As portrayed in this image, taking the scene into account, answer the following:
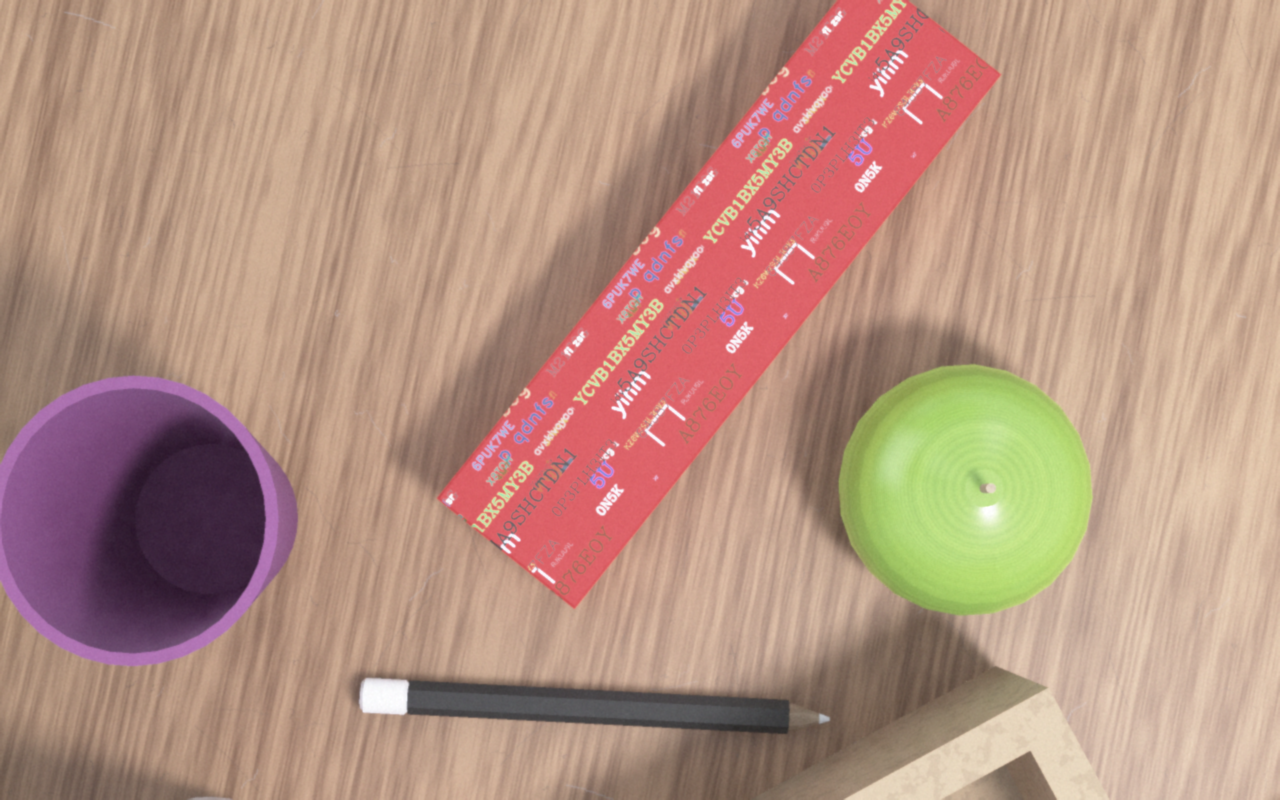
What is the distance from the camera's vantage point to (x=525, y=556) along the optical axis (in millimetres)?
574

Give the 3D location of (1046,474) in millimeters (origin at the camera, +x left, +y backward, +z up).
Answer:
(-105, -551, -19)

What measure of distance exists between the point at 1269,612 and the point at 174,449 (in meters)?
0.316

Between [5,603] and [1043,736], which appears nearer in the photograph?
[1043,736]

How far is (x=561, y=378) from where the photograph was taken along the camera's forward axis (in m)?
0.576

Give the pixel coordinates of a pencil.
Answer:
(584, 706)

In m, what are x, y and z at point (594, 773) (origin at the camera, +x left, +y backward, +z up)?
(0.013, -0.605, -0.106)

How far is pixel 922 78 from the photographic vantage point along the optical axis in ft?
1.908

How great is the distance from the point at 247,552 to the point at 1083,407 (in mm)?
243

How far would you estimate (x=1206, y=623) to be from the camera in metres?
0.609

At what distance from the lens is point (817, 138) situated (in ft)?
1.904

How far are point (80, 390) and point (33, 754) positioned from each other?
5.70 inches

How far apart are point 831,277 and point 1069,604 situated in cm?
12.0

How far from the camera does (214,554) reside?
0.603 metres

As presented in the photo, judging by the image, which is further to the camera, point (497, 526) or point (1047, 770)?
point (497, 526)

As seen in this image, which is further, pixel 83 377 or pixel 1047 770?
pixel 83 377

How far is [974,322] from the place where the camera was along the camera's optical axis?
0.613 m

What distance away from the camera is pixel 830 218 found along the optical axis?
0.579m
